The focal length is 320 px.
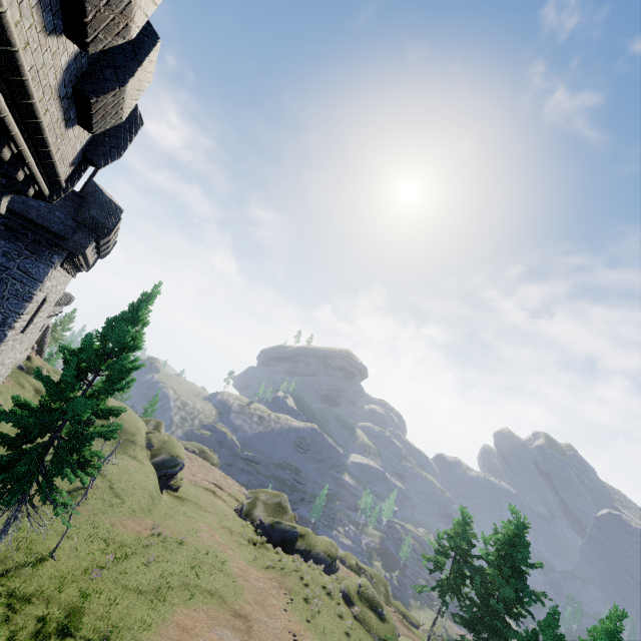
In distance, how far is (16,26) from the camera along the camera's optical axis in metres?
3.29

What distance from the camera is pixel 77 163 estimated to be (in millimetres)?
7559

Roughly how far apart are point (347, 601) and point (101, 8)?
1498 inches

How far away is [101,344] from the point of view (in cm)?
1431

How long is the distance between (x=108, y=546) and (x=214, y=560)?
386 inches

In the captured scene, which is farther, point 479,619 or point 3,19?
point 479,619

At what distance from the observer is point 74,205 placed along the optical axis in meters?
15.1

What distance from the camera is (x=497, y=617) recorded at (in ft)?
72.9

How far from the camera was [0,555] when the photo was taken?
1617 cm

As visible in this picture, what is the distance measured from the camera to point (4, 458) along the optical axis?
1188 cm

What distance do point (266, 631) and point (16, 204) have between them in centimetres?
2842

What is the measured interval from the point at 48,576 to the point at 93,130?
2248 cm

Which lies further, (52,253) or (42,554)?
(42,554)

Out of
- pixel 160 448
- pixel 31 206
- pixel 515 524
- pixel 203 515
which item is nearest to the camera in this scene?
pixel 31 206

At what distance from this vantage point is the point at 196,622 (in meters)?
19.2

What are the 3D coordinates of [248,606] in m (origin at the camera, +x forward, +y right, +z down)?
(23.41, -5.23, 20.88)

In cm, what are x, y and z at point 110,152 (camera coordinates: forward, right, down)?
(793, -519, -415)

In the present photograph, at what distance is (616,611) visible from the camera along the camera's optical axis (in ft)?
57.2

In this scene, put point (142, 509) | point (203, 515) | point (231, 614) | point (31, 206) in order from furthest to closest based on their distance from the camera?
point (203, 515) → point (142, 509) → point (231, 614) → point (31, 206)

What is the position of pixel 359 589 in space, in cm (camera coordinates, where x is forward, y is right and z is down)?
(2930, 352, 2458)

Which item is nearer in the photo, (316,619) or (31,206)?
(31,206)

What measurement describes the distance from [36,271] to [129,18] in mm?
15141

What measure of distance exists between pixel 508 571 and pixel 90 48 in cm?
3296
